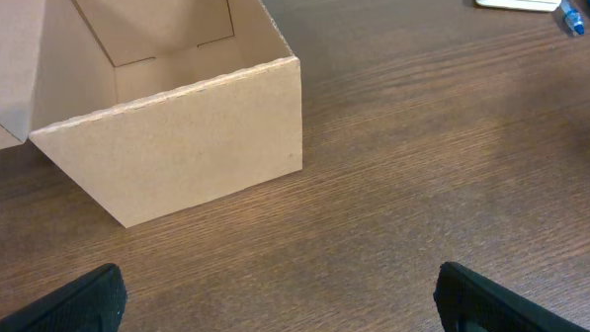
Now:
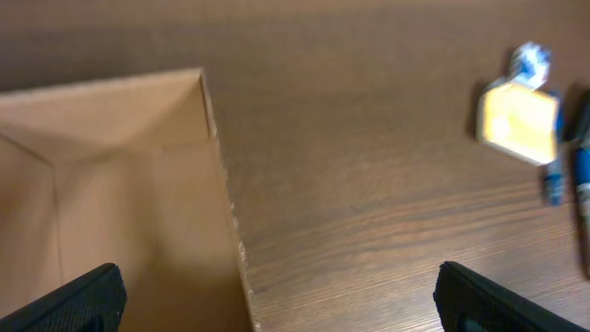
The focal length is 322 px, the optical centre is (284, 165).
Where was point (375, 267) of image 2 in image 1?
[401, 97]
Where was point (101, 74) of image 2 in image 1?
hidden
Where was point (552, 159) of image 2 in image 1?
[561, 1]
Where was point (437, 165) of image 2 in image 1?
[443, 27]
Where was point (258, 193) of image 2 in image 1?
hidden
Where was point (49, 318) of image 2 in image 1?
on the gripper
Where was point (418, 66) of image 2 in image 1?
out of view
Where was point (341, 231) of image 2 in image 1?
[362, 77]
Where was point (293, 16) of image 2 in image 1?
out of view
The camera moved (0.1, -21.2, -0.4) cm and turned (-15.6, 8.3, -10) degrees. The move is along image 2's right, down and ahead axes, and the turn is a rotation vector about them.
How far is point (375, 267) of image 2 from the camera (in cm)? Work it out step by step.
Same point in image 1: (401, 97)
Lens distortion: small
Corrected for the turn = (401, 97) rotated by (15.6, -8.3, 10) degrees = (377, 23)
Shift in y = 23 - 267 = -244 px
Pixels from centre = 23 - 165 = -142 px
Depth = (focal length · move down - pixels from centre · move ahead) / shift = (322 · (-21.2) - (-142) · (-0.4)) / (-244) = (-6826.4 - 56.8) / (-244) = -6883.2 / (-244) = 28.2 cm
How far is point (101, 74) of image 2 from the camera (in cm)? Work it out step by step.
Same point in image 1: hidden, so can't triangulate
Estimated depth ≈ 29.5 cm
